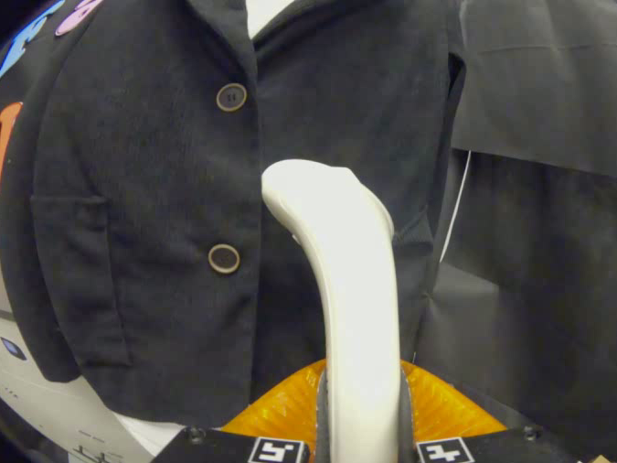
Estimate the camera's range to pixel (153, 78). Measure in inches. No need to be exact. It's roughly 6 in from the lens.
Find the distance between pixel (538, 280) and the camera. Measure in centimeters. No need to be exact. About 50 cm.
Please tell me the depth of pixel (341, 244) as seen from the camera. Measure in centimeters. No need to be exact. I'd say 13 cm.
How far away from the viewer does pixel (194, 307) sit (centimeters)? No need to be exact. Depth: 20 cm.
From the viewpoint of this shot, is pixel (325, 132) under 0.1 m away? No.
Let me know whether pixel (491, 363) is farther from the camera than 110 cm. No.
